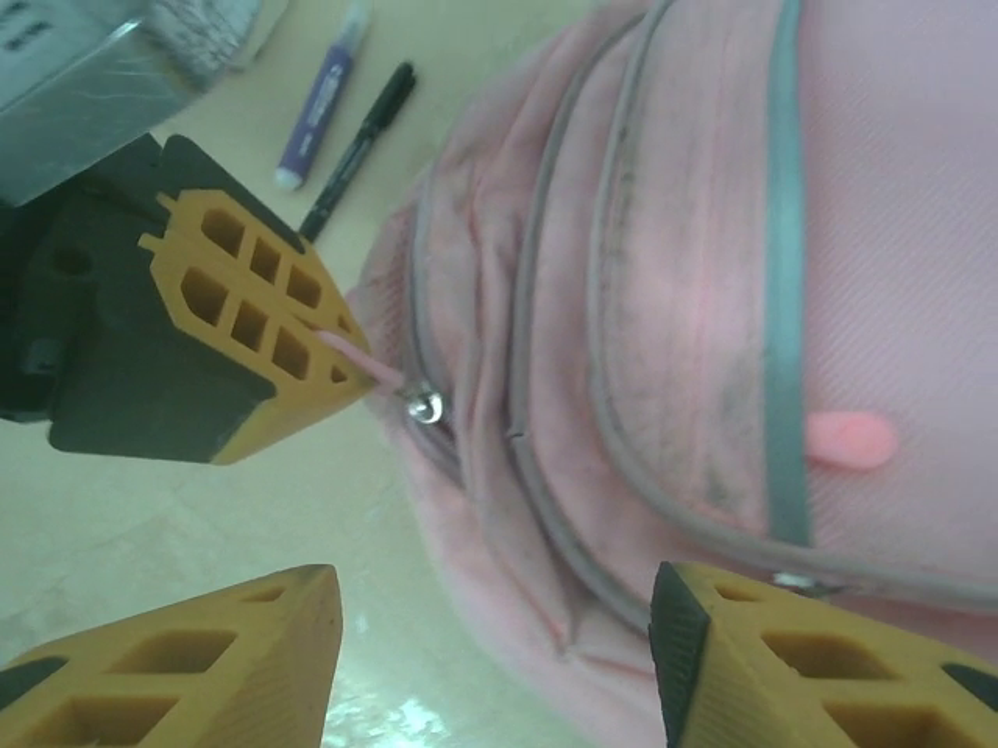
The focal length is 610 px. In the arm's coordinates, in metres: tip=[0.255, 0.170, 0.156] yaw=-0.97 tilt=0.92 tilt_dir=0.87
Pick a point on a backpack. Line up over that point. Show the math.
Backpack: at (677, 303)
Spot straight below the gripper: (612, 620)
Offset right in the picture ≈ 0.029 m
Offset up in the picture ≈ 0.080 m
Picture right, in the arm's axes = (cos(yaw), sin(yaw)) = (cos(-0.97), sin(-0.97)) = (0.565, -0.825)
Picture up, in the arm's axes = (-sin(yaw), cos(yaw)) = (0.825, 0.565)
Move = offset right · picture right + offset up · picture up = 0.029 · (0.565, -0.825) + 0.080 · (0.825, 0.565) = (0.082, 0.021) m
Goal = tip + move = (0.255, 0.170) + (0.082, 0.021) = (0.337, 0.191) m
Length of the move = √(0.082² + 0.021²) = 0.085 m
Lined up already (within 0.02 m)? 0.085 ≥ 0.02, so no
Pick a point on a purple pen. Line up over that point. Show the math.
Purple pen: at (331, 81)
Spot straight below the gripper: (612, 620)
Offset right in the picture ≈ -0.156 m
Offset up in the picture ≈ 0.312 m
Picture right, in the arm's axes = (cos(yaw), sin(yaw)) = (cos(-0.97), sin(-0.97)) = (0.565, -0.825)
Picture up, in the arm's axes = (-sin(yaw), cos(yaw)) = (0.825, 0.565)
Move = offset right · picture right + offset up · picture up = -0.156 · (0.565, -0.825) + 0.312 · (0.825, 0.565) = (0.169, 0.305) m
Goal = tip + move = (0.255, 0.170) + (0.169, 0.305) = (0.424, 0.475) m
Length of the move = √(0.169² + 0.305²) = 0.349 m
Lined up already (within 0.02 m)? 0.349 ≥ 0.02, so no
